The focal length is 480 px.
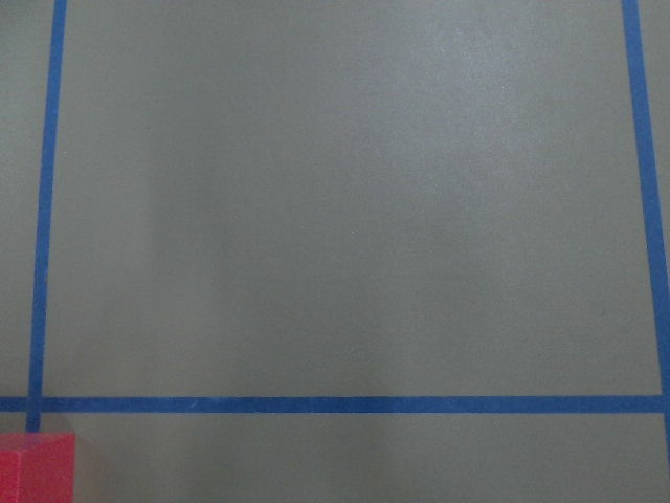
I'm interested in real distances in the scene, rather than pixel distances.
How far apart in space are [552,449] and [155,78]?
1.162ft

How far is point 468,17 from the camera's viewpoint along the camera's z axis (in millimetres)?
326

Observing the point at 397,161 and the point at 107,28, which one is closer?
the point at 397,161

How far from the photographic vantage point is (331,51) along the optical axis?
33.2 cm

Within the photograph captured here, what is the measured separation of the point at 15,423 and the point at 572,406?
0.35 metres

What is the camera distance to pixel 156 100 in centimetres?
34.0

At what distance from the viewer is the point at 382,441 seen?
0.960ft

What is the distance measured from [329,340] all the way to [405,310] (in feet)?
0.17

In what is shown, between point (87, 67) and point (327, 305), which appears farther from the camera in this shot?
point (87, 67)

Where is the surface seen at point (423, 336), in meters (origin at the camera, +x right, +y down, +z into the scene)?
(0.055, 0.054, 0.299)

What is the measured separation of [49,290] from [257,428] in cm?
17.0

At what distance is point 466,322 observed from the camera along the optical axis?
298 millimetres

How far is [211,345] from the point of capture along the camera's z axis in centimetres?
31.1

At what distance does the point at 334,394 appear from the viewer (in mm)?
299

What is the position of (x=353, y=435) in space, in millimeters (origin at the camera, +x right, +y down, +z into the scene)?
(11, 113, 295)

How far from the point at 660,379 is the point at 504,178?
14.9 centimetres

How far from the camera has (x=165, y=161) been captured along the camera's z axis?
1.092 feet

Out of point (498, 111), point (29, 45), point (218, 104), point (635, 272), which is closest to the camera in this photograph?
point (635, 272)

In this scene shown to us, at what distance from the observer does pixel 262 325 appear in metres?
0.31

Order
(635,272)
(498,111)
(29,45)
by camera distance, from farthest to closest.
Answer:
(29,45), (498,111), (635,272)

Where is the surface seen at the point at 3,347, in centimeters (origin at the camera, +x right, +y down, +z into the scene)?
(-22.4, 6.6, 32.5)

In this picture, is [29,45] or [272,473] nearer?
[272,473]

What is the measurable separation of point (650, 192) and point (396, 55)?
18.4 cm
